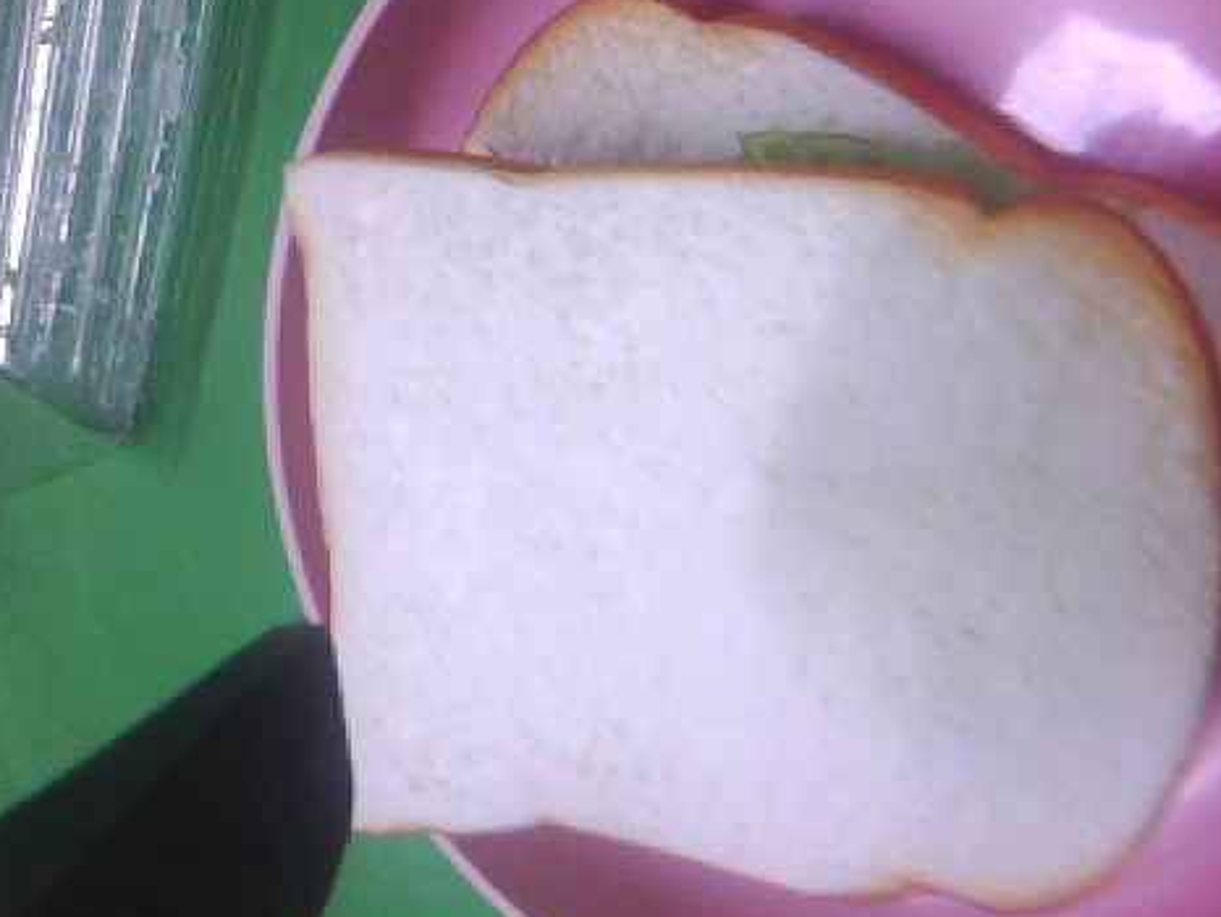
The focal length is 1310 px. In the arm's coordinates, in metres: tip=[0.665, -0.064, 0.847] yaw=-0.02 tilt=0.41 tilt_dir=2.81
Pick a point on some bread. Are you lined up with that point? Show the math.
Bread: at (776, 535)
Where the gripper would land: (934, 512)
Error right in the picture ≈ -0.021 m
Error up in the picture ≈ -0.006 m
Picture right, in the arm's axes = (cos(yaw), sin(yaw)) = (cos(-0.02), sin(-0.02)) = (1.000, -0.020)
Picture up, in the arm's axes = (-sin(yaw), cos(yaw)) = (0.020, 1.000)
Move = error right × picture right + error up × picture up = -0.021 × (1.000, -0.020) + (-0.006) × (0.020, 1.000) = (-0.021, -0.006) m
Target = tip + move = (0.665, -0.064) + (-0.021, -0.006) = (0.644, -0.070) m
Length of the move = √((-0.021)² + (-0.006)²) = 0.022 m
Lined up (within 0.02 m)? 0.022 ≥ 0.02, so no
